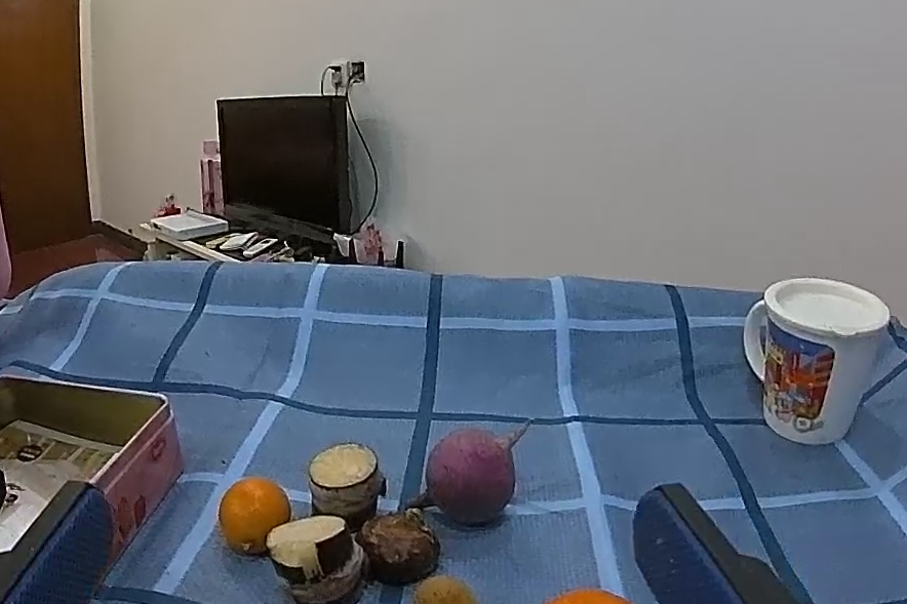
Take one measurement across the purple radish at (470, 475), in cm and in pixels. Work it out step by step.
Physical size ≈ 4.9 cm
Opposite edges: (454, 520), (488, 431)
Size in the image = √((488 - 454)² + (520 - 431)²) = 95 px
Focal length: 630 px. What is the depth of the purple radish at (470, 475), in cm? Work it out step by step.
Depth = focal length × physical size / size in the image = 630 × 4.9 / 95 = 32.5 cm
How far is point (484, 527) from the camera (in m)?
0.32
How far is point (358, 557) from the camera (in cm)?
26.5
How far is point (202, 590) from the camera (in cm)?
26.8
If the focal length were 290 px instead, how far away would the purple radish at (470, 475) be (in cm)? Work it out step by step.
Depth = focal length × physical size / size in the image = 290 × 4.9 / 95 = 15.0 cm
